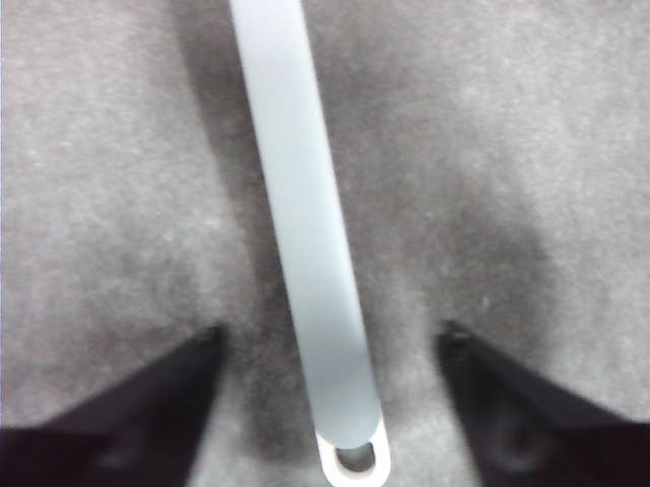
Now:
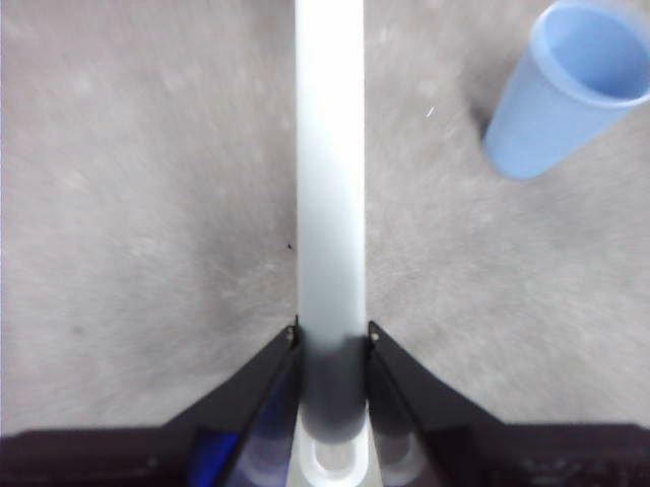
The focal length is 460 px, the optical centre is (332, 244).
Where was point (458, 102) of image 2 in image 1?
out of view
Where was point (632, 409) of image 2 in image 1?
out of view
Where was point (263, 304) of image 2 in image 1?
[182, 313]
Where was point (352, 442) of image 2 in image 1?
moved
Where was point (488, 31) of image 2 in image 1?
out of view
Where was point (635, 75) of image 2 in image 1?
out of view
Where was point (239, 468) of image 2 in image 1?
on the gripper
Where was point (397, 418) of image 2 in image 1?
on the gripper
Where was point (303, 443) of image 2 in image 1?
moved
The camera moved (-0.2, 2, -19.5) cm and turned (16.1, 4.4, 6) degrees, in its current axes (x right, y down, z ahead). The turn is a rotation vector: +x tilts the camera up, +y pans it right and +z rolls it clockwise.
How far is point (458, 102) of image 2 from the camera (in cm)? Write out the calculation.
In image 1: out of view, so can't triangulate
Depth by eye: about 40.1 cm
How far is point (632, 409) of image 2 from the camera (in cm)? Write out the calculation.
In image 1: out of view, so can't triangulate
Depth by eye: about 30.9 cm
